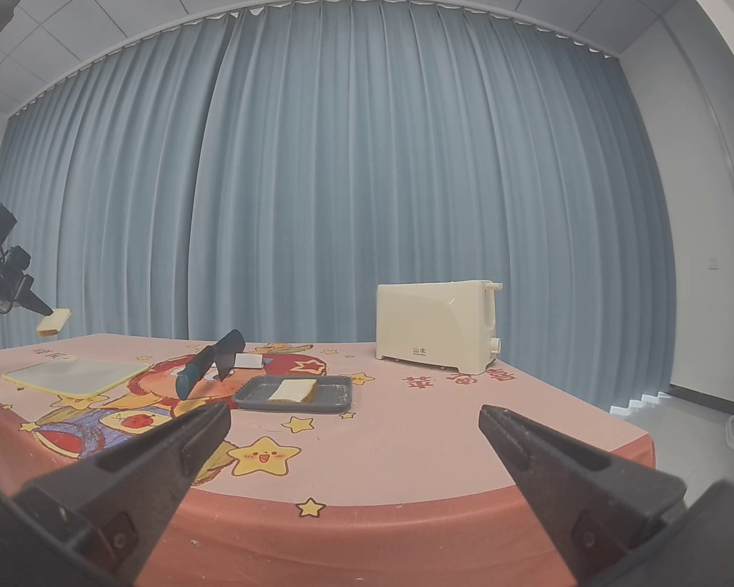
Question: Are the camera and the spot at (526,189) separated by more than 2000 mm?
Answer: no

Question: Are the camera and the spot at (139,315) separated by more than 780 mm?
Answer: yes

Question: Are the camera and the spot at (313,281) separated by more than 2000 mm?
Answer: no

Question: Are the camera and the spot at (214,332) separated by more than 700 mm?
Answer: yes

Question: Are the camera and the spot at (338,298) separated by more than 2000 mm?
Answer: no

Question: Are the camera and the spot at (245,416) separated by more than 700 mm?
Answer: no

